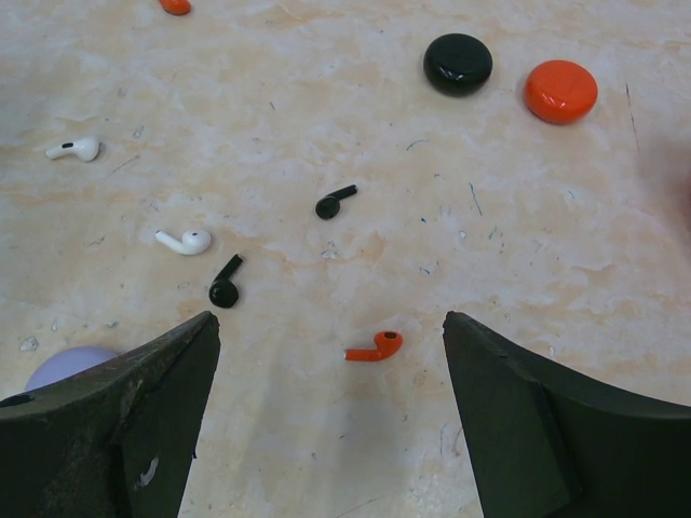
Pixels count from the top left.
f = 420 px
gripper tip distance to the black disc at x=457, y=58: 23.4 centimetres
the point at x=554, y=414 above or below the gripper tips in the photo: Below
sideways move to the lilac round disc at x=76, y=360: Left by 12.9 centimetres
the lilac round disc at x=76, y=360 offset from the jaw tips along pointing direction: 1.5 centimetres
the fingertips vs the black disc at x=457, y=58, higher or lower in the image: Lower
